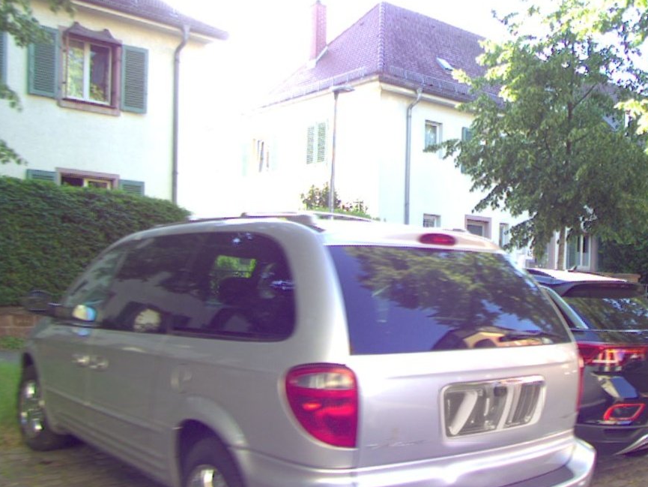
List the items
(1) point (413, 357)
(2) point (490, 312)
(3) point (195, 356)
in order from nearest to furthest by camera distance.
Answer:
1. (1) point (413, 357)
2. (2) point (490, 312)
3. (3) point (195, 356)

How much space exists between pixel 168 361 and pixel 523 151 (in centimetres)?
958

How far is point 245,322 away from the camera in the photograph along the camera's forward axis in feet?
11.1

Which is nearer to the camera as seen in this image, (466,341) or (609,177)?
(466,341)

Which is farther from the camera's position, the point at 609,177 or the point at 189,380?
the point at 609,177

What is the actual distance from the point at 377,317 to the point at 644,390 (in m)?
2.97

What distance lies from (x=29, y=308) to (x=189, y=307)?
2.20 metres

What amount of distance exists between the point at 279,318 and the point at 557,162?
1035 cm

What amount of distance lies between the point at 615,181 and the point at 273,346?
1011 centimetres

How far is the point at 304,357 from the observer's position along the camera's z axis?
2997 mm

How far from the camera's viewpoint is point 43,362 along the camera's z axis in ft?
18.4

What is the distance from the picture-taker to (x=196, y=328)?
372cm

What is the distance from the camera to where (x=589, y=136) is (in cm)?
1139

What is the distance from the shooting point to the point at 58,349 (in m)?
5.29

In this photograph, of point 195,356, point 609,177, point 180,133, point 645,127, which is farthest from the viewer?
point 180,133

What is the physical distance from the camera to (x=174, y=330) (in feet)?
13.0

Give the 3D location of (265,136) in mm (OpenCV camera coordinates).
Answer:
(-1969, -3474, 25921)

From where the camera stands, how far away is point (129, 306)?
450 centimetres

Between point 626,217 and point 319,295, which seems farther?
point 626,217

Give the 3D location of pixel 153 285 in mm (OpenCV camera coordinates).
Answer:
(-966, 235, 4300)

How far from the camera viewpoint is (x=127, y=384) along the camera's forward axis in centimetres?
427

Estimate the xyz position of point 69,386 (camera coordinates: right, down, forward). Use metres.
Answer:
(-1.71, 0.94, 5.07)

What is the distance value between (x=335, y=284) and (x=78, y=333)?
101 inches
